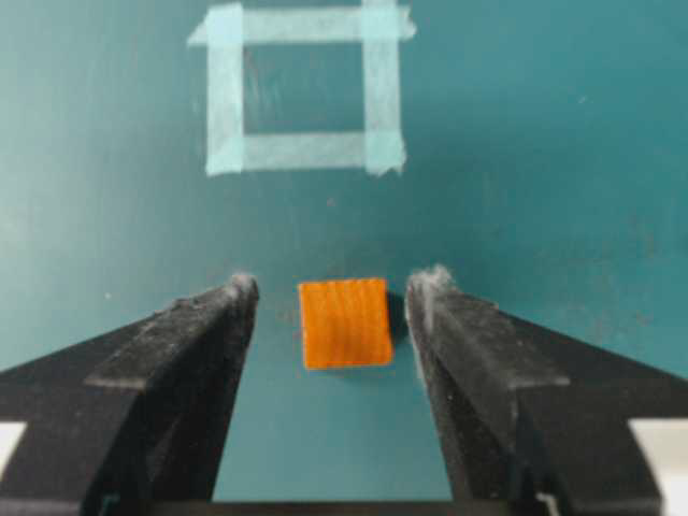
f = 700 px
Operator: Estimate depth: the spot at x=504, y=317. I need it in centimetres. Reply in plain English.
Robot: The camera is separated from the spot at x=504, y=317 by 12.4 cm.
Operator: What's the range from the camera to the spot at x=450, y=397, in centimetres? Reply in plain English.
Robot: The distance from the camera to the spot at x=450, y=397 is 13.5 cm.
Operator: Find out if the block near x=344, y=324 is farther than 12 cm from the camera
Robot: yes
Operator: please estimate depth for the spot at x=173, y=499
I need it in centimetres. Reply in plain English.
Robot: Relative to the camera, the spot at x=173, y=499 sits at a depth of 11.3 cm.
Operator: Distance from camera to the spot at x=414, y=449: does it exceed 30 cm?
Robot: no
